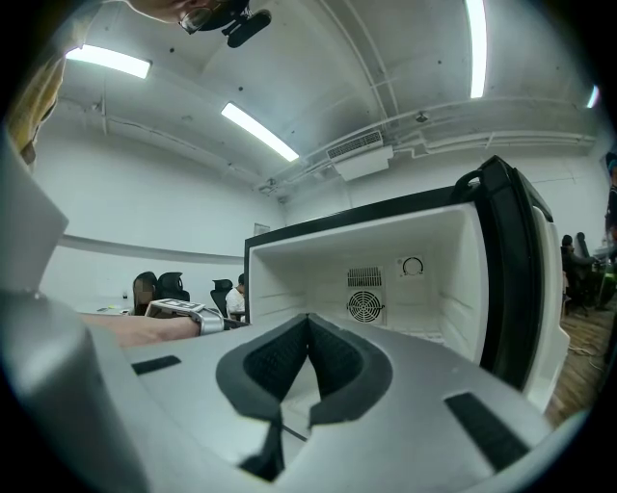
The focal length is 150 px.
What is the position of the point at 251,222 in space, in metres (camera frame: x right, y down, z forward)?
(-1.174, -0.440, 2.826)

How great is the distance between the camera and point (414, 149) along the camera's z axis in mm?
1631

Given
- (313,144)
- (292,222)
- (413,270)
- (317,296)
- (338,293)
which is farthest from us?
(292,222)

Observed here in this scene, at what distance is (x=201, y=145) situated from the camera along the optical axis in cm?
167.6

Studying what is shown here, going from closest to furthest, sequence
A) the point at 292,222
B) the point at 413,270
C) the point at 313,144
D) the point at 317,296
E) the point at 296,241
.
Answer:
the point at 296,241 → the point at 413,270 → the point at 317,296 → the point at 313,144 → the point at 292,222

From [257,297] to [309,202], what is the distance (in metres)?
3.084

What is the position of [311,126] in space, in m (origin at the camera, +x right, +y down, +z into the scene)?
(0.049, -1.904, 1.966)

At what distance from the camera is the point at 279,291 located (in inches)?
13.32

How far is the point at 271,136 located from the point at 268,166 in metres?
1.229

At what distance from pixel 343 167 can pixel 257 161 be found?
5.305 ft

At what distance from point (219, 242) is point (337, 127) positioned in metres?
2.757

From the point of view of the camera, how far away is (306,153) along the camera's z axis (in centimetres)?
256.0

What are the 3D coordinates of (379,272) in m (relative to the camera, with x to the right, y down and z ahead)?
(0.166, 0.065, 0.320)

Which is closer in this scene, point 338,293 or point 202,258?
point 338,293

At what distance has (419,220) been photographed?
0.452ft

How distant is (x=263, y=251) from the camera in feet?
0.956

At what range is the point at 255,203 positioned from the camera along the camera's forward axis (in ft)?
9.756

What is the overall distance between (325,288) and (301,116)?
2476mm

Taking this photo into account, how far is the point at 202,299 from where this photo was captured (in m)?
1.877

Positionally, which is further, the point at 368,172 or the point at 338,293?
the point at 368,172

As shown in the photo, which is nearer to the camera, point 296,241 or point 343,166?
point 296,241

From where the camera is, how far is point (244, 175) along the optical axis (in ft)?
8.533

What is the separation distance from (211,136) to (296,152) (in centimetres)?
144.0
